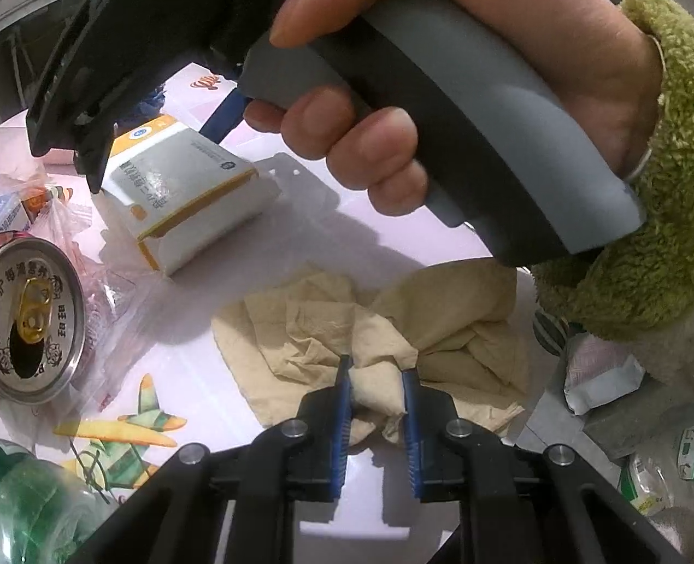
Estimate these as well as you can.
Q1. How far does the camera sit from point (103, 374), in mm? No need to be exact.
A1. Maybe 130 mm.

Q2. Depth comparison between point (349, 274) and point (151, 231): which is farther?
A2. It would be point (349, 274).

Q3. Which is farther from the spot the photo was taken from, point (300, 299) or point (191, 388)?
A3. It would be point (300, 299).

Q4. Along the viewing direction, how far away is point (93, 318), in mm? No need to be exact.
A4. I'd estimate 145 mm.

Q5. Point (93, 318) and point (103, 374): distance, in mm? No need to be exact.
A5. 35 mm

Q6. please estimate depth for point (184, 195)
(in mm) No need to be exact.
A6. About 159 mm from the camera.

